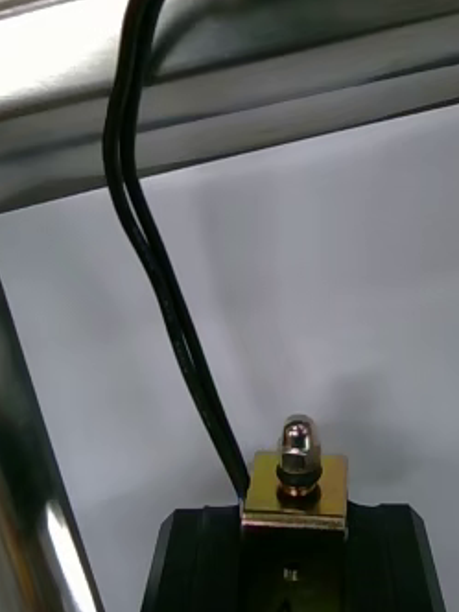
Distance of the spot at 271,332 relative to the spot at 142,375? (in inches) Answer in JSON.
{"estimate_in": 0.8}

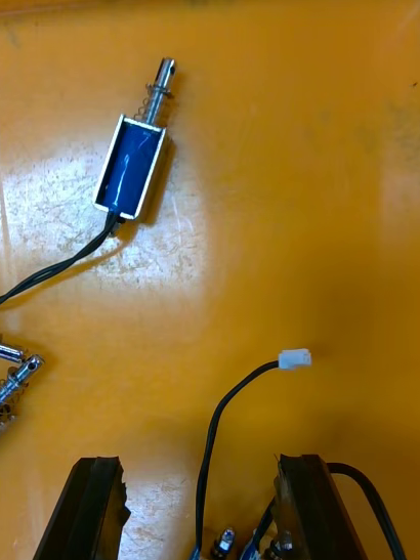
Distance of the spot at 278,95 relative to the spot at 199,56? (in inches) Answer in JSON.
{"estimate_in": 1.2}

